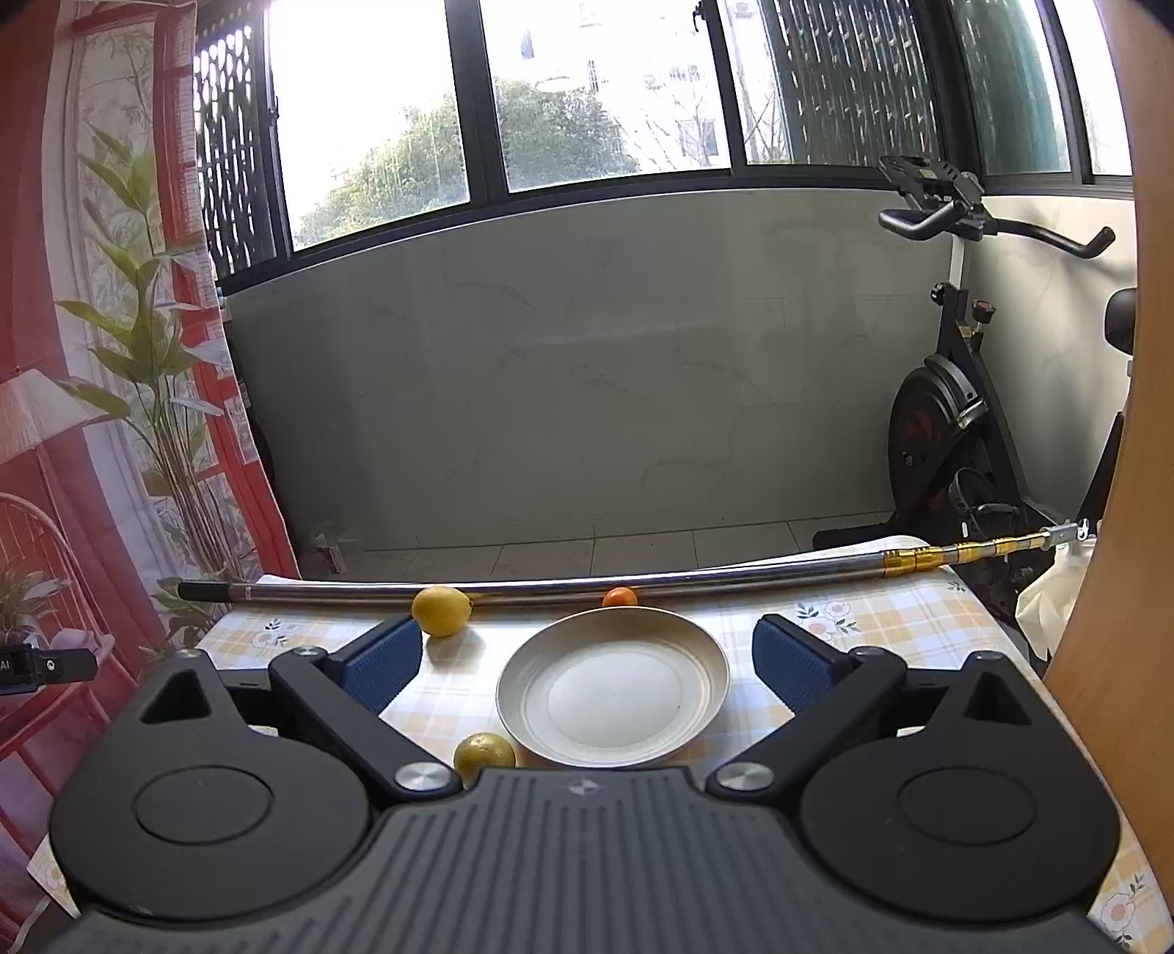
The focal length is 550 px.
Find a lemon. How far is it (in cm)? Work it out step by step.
Pixel: (441, 611)
Edges: (441, 585), (441, 638)
Size in the image = 638 - 585 = 53 px
True size ≈ 5.5 cm
Distance = focal length × true size / size in the image = 550 × 5.5 / 53 = 57.1 cm
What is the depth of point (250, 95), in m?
1.349
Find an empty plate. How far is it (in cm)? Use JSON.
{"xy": [683, 661], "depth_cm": 46.4}
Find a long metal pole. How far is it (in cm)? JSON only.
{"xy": [558, 585], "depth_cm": 58.0}
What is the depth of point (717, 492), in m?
1.583
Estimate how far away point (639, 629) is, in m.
0.510
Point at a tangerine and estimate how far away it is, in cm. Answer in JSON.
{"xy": [621, 596], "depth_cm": 53.8}
